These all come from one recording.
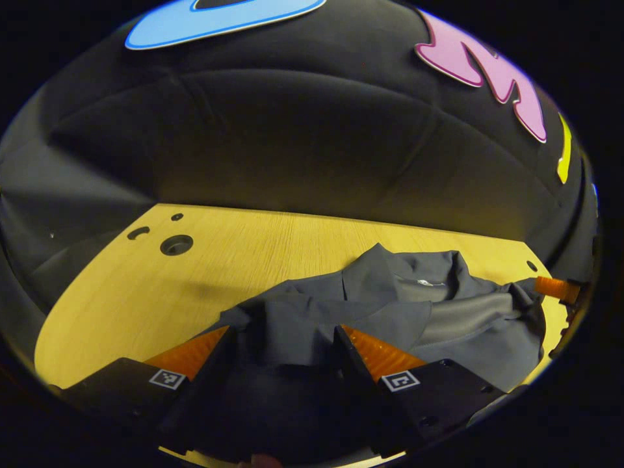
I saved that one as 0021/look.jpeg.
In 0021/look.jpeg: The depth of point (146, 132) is 21.7 cm.
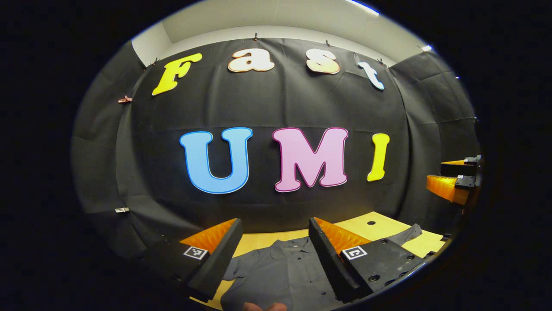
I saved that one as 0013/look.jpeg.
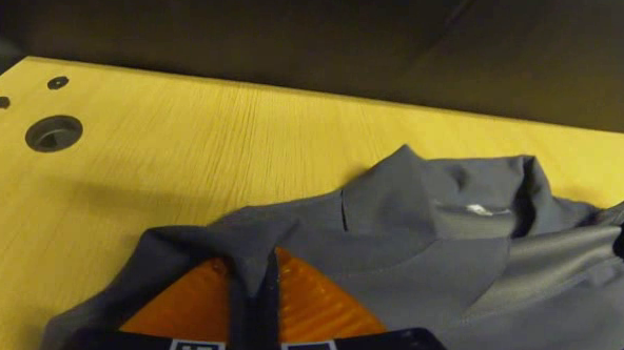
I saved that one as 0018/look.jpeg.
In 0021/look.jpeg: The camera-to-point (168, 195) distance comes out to 34.7 cm.
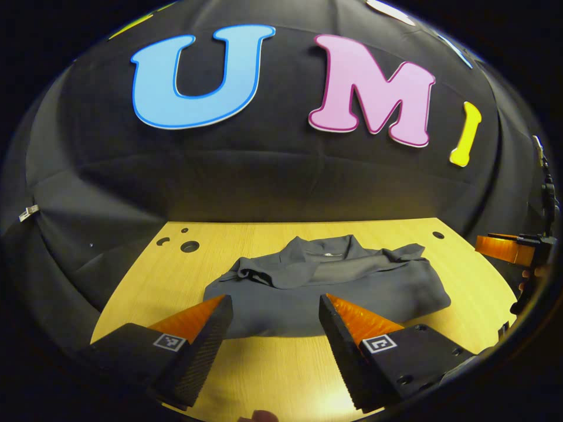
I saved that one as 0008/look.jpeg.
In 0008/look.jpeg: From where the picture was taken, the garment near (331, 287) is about 34.6 cm away.
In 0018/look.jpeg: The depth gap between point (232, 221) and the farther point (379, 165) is 4.5 cm.
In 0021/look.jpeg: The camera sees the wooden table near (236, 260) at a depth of 26.7 cm.
